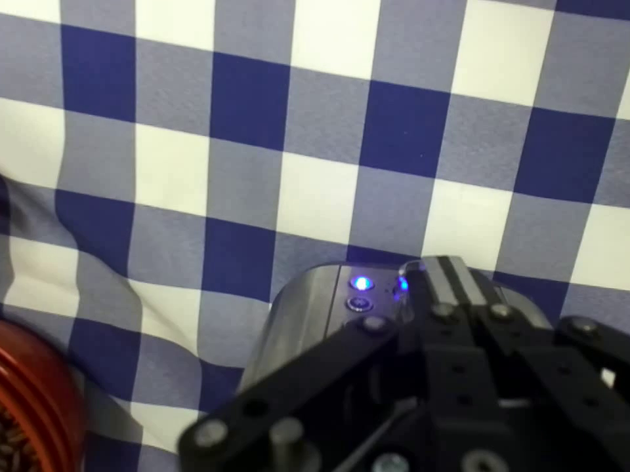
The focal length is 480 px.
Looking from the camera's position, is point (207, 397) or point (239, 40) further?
point (207, 397)

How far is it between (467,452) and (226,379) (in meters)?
0.24

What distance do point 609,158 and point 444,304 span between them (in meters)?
0.16

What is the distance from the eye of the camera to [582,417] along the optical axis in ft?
0.26

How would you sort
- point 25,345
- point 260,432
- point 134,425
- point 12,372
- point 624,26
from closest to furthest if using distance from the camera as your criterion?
point 260,432, point 624,26, point 12,372, point 25,345, point 134,425

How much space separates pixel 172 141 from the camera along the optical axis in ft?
0.87

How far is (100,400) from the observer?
318 millimetres

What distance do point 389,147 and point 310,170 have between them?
43 millimetres

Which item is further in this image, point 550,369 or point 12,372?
point 12,372

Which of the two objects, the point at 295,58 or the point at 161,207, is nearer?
the point at 295,58

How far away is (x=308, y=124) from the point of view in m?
0.25

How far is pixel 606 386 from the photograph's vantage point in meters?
0.09

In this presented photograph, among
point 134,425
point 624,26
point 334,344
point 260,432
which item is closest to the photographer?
point 260,432

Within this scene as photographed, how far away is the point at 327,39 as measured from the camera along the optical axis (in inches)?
9.27

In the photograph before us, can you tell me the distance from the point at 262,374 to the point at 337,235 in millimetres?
102

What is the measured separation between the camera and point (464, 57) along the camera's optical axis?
8.91 inches

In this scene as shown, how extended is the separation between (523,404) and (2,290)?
0.31 meters

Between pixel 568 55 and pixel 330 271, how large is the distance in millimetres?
153

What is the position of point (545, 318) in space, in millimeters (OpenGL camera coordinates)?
(107, -38, -216)

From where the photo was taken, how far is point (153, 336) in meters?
0.30

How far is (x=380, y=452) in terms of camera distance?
0.09 metres

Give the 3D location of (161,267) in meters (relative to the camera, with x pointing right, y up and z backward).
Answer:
(-0.088, -0.018, -0.286)

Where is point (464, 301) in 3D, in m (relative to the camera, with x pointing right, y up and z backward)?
(0.043, -0.019, -0.134)
